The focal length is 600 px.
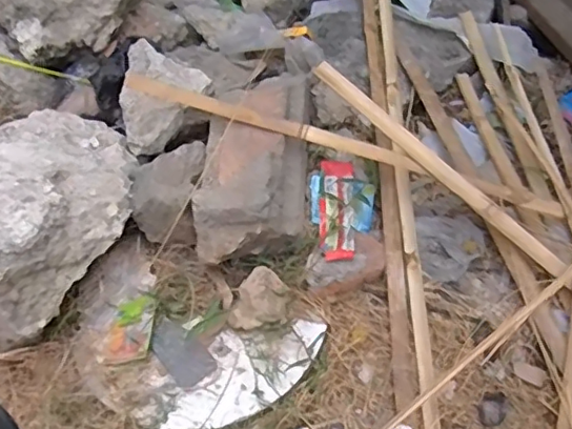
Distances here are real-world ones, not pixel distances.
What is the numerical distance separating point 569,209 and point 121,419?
71.5 centimetres

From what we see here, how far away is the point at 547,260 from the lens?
2.826 feet

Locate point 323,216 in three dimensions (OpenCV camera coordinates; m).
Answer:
(0.061, 0.003, 0.984)

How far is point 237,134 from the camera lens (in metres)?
0.92

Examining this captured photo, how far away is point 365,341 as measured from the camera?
2.831ft

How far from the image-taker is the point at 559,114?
1032 mm

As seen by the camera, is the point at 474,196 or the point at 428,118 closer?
the point at 474,196

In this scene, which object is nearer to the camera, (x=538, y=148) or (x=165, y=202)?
(x=165, y=202)

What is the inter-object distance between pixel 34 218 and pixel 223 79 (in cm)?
49.9

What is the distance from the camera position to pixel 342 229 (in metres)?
0.94

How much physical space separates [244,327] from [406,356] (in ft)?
0.78

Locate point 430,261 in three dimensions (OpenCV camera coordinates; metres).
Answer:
(0.225, 0.073, 0.935)

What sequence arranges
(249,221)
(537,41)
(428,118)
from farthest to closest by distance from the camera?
(537,41)
(428,118)
(249,221)

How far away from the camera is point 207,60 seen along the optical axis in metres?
1.21

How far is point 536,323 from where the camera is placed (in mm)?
838

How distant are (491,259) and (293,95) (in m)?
0.41

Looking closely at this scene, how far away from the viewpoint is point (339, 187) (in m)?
1.00

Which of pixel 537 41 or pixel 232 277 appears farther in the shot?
pixel 537 41

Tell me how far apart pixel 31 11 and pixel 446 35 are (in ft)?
2.56

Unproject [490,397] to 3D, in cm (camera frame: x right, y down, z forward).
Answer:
(27.8, 24.9, 81.2)

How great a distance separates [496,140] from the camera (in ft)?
3.49

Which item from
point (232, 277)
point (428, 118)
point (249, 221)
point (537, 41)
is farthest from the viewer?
point (537, 41)

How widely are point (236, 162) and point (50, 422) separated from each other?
44.2 cm
